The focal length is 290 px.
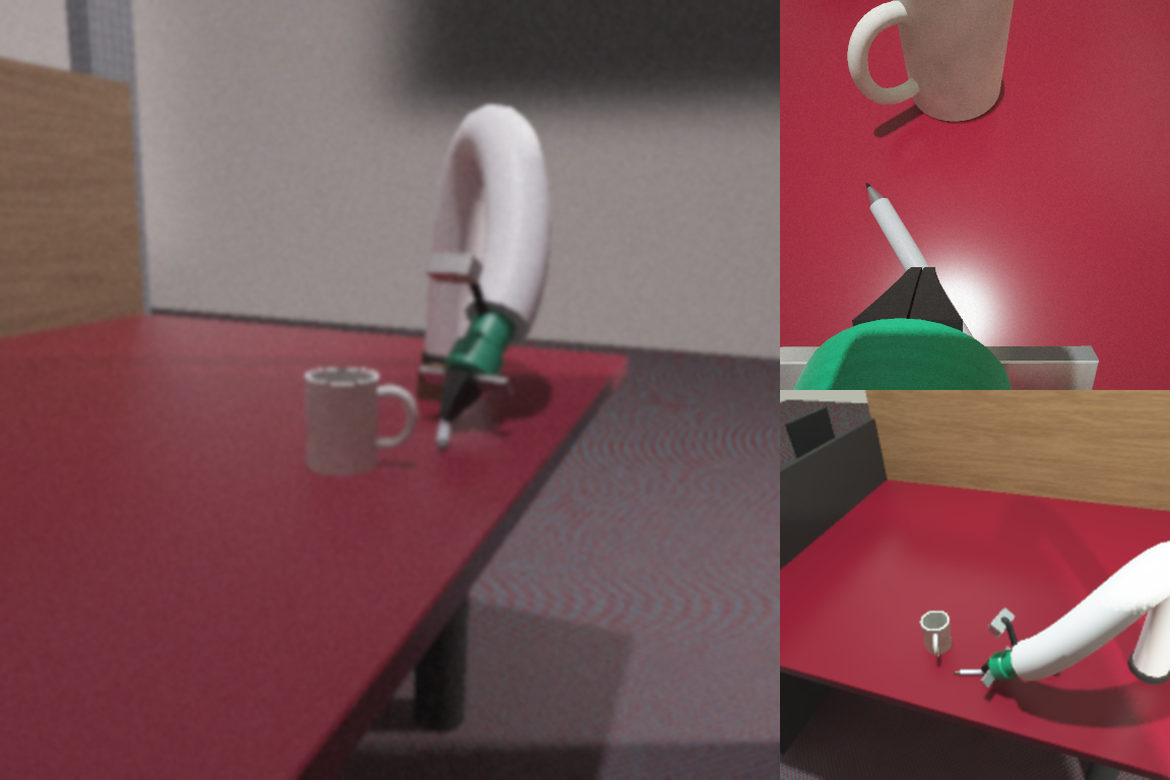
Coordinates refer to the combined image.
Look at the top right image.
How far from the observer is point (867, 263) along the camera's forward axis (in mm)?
157

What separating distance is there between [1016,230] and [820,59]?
0.205m

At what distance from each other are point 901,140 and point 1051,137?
0.100 metres

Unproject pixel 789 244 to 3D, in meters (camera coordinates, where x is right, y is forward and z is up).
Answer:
(-0.106, 0.160, -0.028)

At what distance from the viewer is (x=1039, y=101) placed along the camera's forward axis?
21.5 centimetres

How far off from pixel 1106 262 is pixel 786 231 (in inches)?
7.10

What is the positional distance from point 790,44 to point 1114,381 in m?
0.319

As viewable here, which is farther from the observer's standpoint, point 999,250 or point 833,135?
point 833,135

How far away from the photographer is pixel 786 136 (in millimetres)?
193

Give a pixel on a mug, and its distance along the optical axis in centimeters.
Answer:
(938,54), 15.7 centimeters

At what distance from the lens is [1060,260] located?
163 mm

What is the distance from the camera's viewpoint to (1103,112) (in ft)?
0.697

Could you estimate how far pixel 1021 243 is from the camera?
0.547ft

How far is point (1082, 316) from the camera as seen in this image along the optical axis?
5.95 inches

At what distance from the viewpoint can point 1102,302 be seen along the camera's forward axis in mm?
155

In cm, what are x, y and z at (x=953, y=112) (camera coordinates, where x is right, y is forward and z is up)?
(-1.5, 19.6, 5.5)
